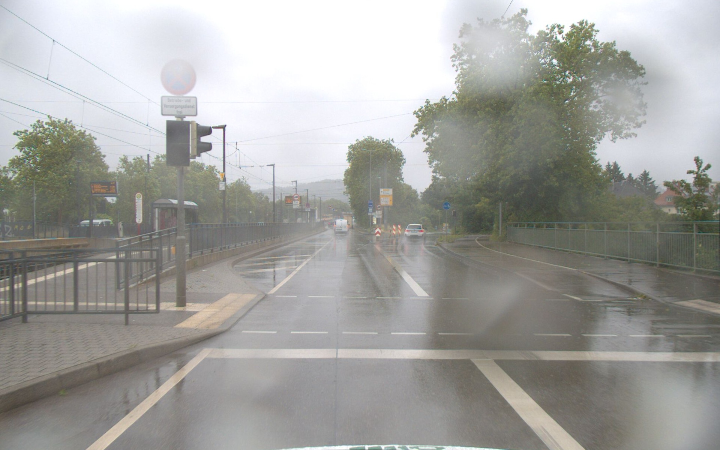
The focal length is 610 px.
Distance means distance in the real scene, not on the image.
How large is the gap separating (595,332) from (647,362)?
193 cm

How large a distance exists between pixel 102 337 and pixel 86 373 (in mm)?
1690

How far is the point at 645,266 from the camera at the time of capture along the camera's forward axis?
18.6 m

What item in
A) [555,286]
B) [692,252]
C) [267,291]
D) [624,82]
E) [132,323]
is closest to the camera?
[132,323]

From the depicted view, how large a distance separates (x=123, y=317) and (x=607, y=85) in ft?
109

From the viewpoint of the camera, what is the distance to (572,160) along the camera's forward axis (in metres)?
36.7

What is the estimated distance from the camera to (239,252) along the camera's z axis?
2498 centimetres

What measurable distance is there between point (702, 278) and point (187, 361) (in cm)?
1354

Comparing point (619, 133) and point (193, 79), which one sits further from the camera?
point (619, 133)

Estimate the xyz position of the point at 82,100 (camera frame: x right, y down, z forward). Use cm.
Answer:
(-459, -186, 980)

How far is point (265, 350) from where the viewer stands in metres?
7.26

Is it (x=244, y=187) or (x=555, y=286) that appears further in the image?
(x=555, y=286)

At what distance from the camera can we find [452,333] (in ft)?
27.8

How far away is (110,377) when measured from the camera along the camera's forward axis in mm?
5925

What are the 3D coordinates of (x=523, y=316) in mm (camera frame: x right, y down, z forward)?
(2595, 1490, 9960)

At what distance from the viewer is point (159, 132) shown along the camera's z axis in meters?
10.3

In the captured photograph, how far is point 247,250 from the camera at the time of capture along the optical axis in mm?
26809

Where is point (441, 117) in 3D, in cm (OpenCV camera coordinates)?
(484, -635, 3873)

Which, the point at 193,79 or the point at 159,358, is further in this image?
the point at 193,79

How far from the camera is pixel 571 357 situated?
7.05 meters

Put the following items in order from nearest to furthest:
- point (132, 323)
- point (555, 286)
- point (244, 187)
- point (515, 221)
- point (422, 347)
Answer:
point (422, 347)
point (132, 323)
point (244, 187)
point (555, 286)
point (515, 221)

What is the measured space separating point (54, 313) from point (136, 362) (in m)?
2.81

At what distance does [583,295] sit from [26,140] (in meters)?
63.2
